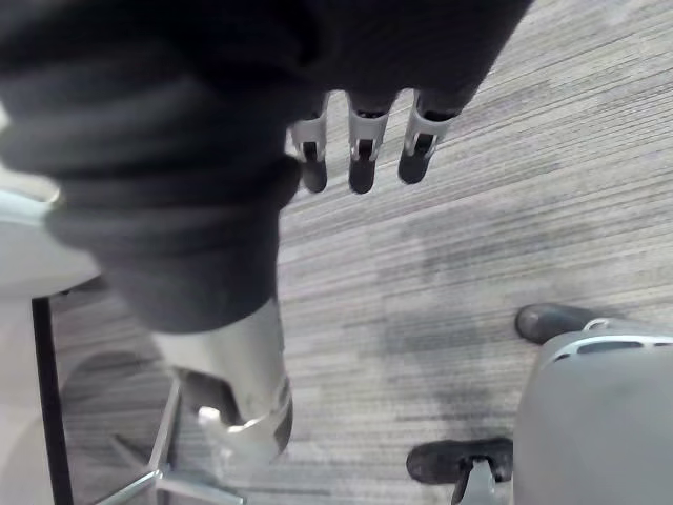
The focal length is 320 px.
Prompt: Is the spot at pixel (566, 283) more remote from the camera than the spot at pixel (253, 442)?
Response: yes

Prompt: What's the spatial distance between the spot at pixel (566, 283) and the spot at pixel (577, 485)? Tell me briefly.
Response: About 41.3 centimetres, straight-line.

Prompt: Which of the spot at pixel (652, 268) and the spot at pixel (577, 485) is the camera farther from? Tell me briefly.
Response: The spot at pixel (652, 268) is deeper.

Prompt: Please give distance of the spot at pixel (73, 405) from the spot at pixel (564, 185). Tell me briefly.
Response: I'd say 137.5 centimetres.

Prompt: how far away is the spot at pixel (564, 185) from the camera in this shot
Tell me briefly.
Response: Roughly 49.6 centimetres.

